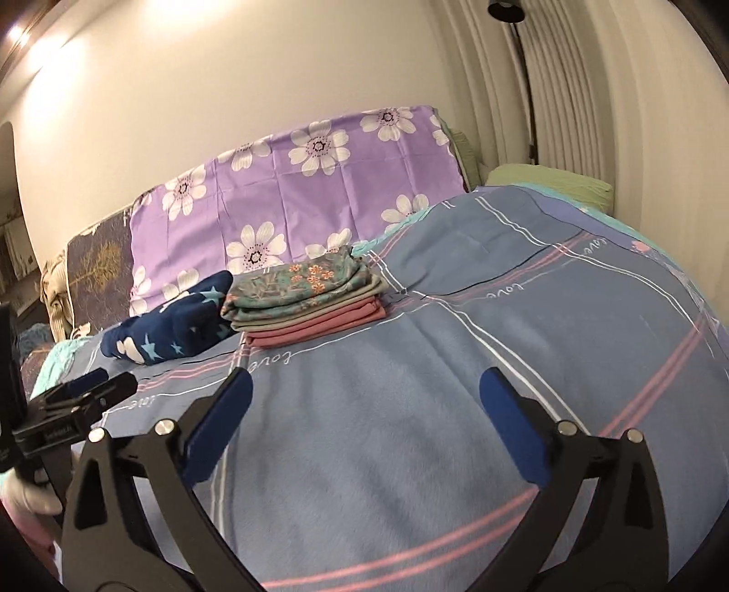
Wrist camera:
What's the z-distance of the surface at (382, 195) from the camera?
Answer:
100.9 cm
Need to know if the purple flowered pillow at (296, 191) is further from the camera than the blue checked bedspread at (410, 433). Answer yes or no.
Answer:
Yes
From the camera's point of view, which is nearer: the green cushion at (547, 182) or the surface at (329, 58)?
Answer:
The green cushion at (547, 182)
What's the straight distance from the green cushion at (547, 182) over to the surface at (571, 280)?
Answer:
53.1 cm
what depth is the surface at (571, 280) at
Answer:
34.6 cm
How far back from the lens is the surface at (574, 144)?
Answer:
66.2 cm
